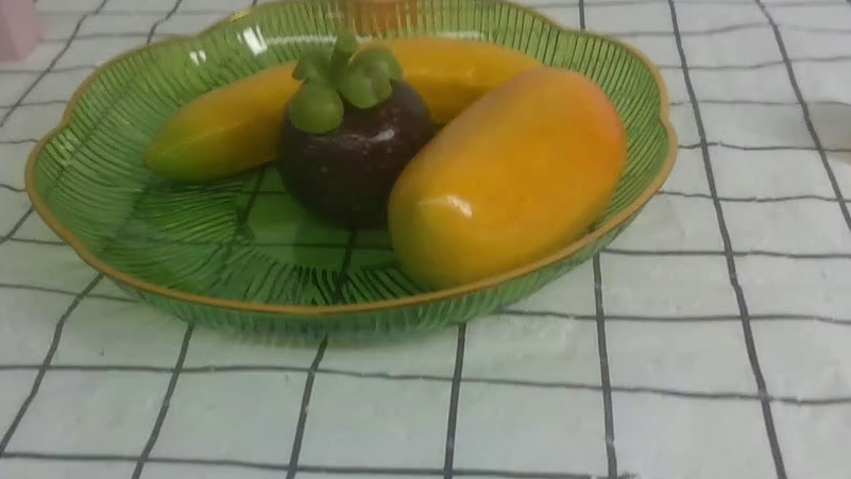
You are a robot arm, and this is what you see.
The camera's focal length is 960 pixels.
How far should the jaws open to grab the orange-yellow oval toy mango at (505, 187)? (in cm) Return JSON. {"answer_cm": 5.8}
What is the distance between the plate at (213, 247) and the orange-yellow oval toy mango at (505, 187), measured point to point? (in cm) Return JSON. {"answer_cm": 13.1}
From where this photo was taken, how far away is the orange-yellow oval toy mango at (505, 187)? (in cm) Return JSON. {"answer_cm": 31.3}
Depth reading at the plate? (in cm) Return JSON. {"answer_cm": 38.7}
